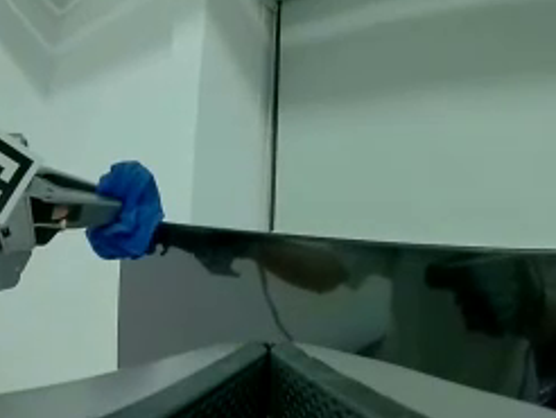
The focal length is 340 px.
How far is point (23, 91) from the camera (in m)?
1.032
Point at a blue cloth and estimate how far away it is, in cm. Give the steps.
Pixel: (127, 233)
Edge pixels: (117, 259), (139, 164)
Apparent size = sqrt((139 - 117)**2 + (259 - 164)**2) = 98 px
True size ~ 10.7 cm
Distance from the camera = focal length * true size / apparent size = 340 * 10.7 / 98 = 37.1 cm
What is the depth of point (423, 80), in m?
0.575
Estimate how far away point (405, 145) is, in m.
0.587
